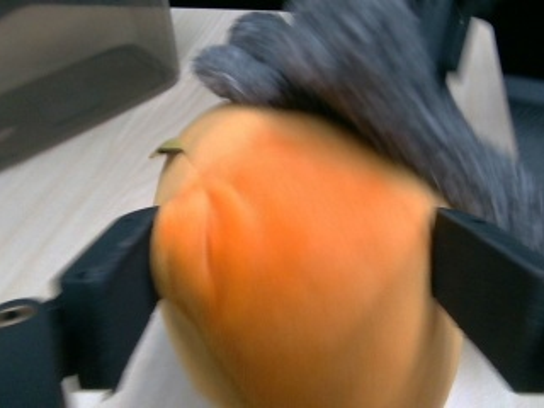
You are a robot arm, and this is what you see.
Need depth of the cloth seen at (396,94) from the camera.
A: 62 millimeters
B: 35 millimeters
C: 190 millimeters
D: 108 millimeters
D
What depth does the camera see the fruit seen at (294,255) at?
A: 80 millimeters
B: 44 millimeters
A
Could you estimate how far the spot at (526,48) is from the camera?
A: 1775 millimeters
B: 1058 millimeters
B
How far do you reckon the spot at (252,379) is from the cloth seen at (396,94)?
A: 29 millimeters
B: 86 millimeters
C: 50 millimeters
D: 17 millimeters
B
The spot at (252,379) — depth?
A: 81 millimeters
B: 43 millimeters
A
